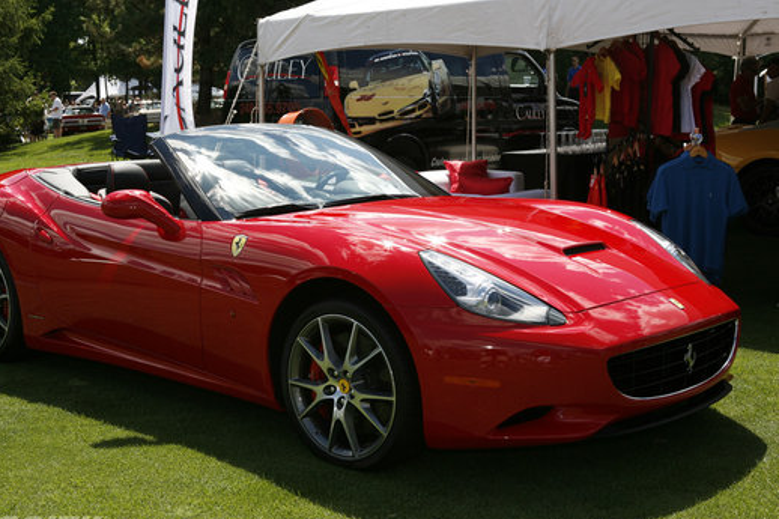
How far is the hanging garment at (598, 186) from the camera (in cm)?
856.6
